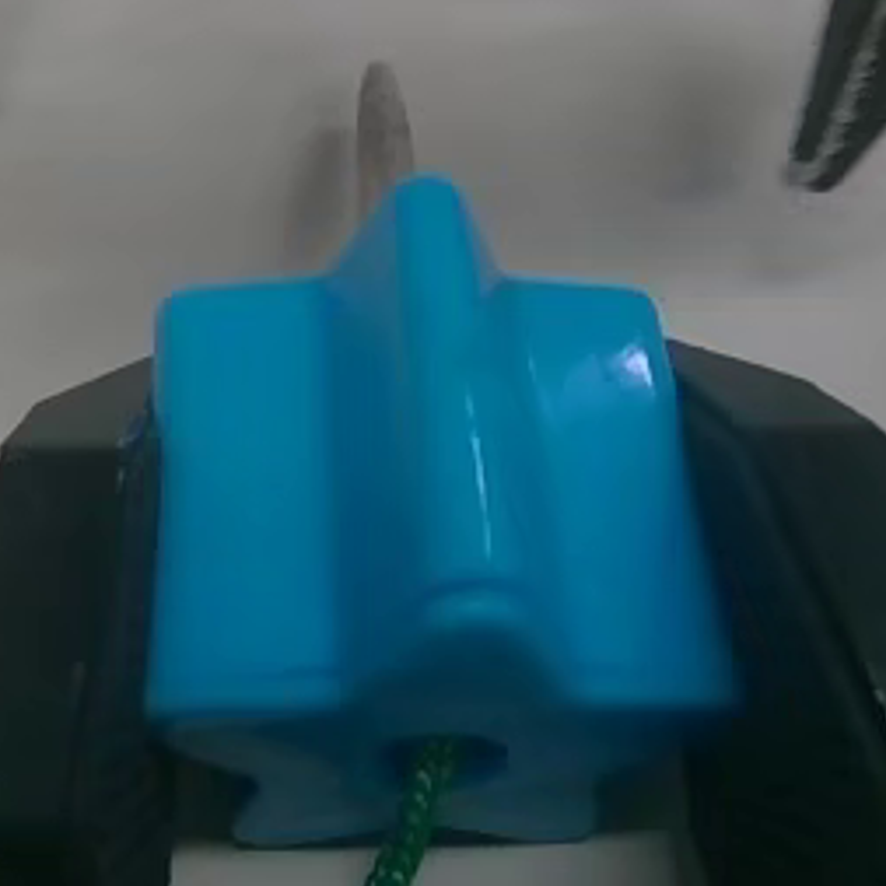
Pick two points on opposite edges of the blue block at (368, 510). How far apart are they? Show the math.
Actual size ≈ 3.0 cm
Edges: (158, 515), (690, 503)
Size in the image = √((690 - 158)² + (515 - 503)²) = 532 px
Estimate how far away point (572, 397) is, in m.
0.08
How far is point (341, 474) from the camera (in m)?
0.08
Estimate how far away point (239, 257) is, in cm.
11.9
